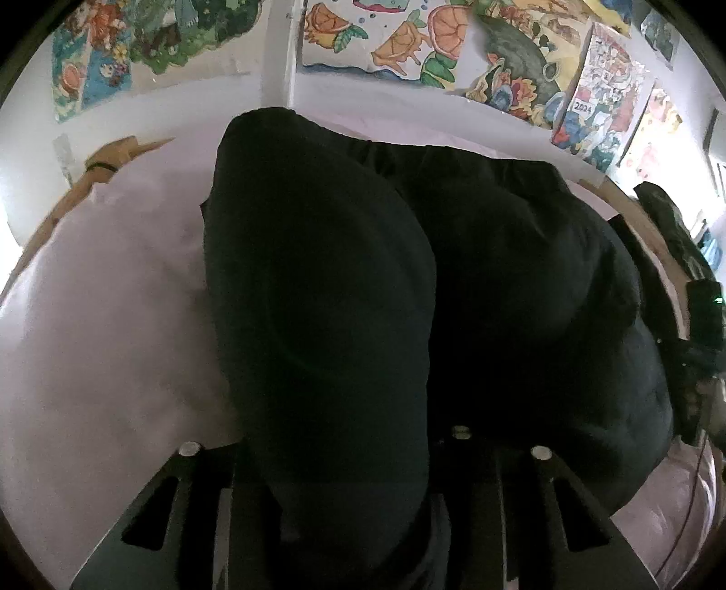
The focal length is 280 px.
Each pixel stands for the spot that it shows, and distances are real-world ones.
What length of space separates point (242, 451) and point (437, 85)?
537mm

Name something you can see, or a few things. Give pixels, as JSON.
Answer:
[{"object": "black garment", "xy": [408, 317]}, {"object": "pale pink sheet", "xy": [100, 341]}]

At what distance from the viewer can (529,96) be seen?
1.180ft

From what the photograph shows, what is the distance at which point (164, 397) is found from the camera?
10.2 centimetres

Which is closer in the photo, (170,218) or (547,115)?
(170,218)

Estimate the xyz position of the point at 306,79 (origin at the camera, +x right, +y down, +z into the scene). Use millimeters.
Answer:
(-92, -362, 329)

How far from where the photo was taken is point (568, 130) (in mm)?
409

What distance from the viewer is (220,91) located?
0.311m

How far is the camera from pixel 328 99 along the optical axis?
1.200ft

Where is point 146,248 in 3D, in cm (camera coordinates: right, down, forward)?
(-14.6, -3.9, 14.2)

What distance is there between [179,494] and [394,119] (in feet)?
1.744

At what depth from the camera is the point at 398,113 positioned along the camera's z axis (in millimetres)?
400

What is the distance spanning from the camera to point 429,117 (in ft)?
1.344

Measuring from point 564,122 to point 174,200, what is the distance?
0.713 metres

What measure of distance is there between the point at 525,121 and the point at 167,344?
66.0 centimetres

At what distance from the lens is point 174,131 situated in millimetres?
339

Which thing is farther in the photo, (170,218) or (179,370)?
(170,218)

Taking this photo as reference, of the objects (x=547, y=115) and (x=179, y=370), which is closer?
(x=179, y=370)
